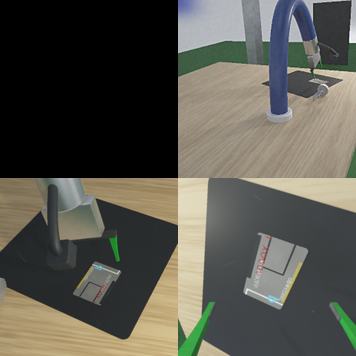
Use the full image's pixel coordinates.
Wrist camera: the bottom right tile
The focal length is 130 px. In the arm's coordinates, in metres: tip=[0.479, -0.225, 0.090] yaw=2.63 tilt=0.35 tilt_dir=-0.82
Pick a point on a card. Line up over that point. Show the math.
Card: at (273, 269)
Spot straight below the gripper: (282, 276)
Offset right in the picture ≈ -0.011 m
Offset up in the picture ≈ 0.007 m
Picture right, in the arm's axes = (cos(yaw), sin(yaw)) = (cos(2.63), sin(2.63)) = (-0.872, 0.490)
Picture up, in the arm's axes = (-sin(yaw), cos(yaw)) = (-0.490, -0.872)
Move = offset right × picture right + offset up × picture up = -0.011 × (-0.872, 0.490) + 0.007 × (-0.490, -0.872) = (0.006, -0.011) m
Goal = tip + move = (0.479, -0.225) + (0.006, -0.011) = (0.485, -0.236) m
Length of the move = √(0.006² + (-0.011)²) = 0.013 m
Lined up before moving (within 0.02 m)? 0.013 < 0.02, so yes
